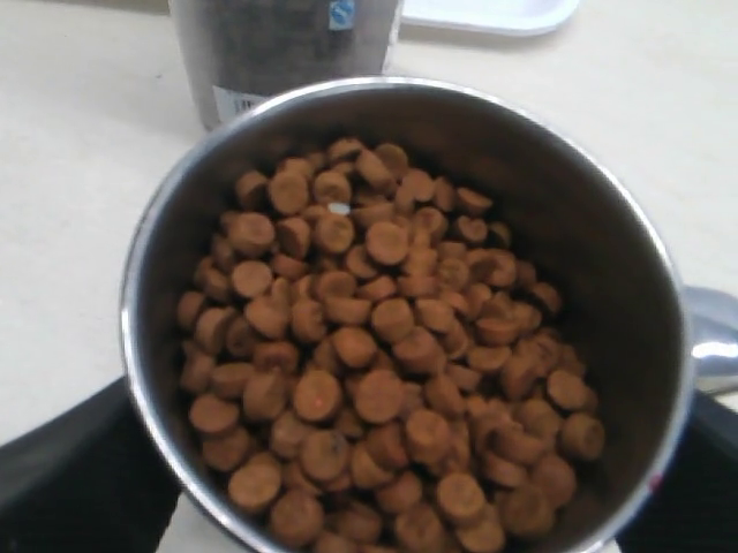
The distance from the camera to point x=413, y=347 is 9 cm.
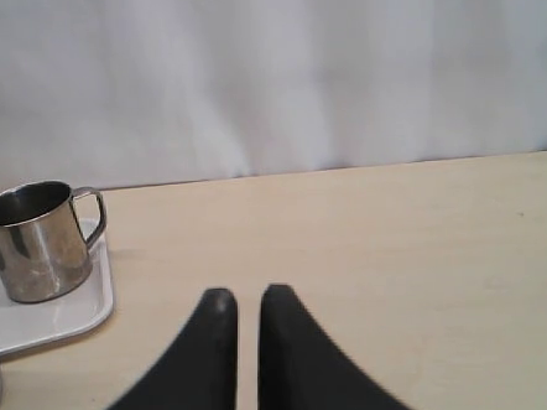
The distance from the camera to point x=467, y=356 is 44 cm.
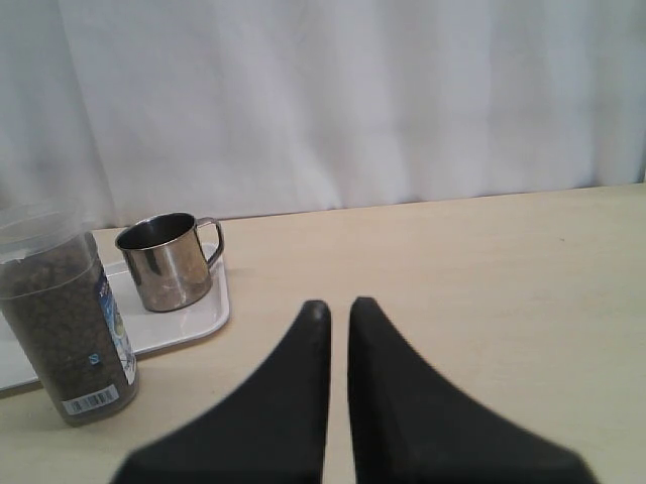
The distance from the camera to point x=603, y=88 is 68 cm.
